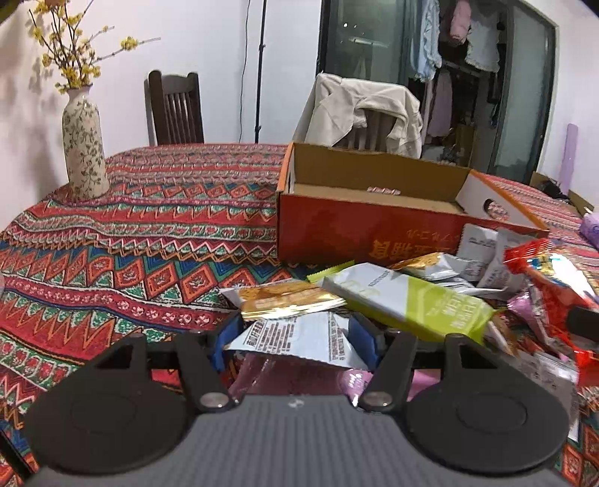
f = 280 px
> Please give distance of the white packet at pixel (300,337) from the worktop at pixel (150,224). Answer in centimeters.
approx 26.4 centimeters
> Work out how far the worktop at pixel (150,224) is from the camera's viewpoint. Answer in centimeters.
Around 31.0 centimeters.
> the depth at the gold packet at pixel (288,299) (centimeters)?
Somewhere near 17.3 centimeters.
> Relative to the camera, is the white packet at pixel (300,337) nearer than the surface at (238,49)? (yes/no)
yes
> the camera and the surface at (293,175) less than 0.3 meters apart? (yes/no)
no
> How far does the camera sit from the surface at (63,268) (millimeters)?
220 millimeters.
